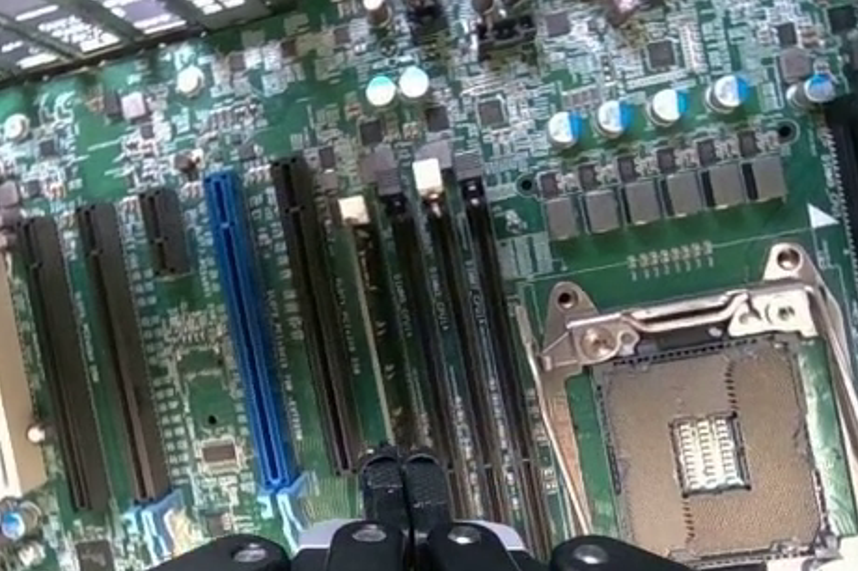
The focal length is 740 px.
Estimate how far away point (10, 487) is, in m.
0.22
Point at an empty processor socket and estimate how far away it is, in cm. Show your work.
Pixel: (707, 458)
Edge pixels: (692, 351), (729, 565)
Apparent span = sqrt((729 - 692)^2 + (565 - 351)^2) = 217 px
Real span ≈ 5.7 cm
Distance = focal length * real span / apparent span = 740 * 5.7 / 217 = 19.4 cm
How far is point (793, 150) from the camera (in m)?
0.19
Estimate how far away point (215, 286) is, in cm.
21.7
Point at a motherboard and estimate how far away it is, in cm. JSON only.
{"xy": [623, 94], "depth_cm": 19.4}
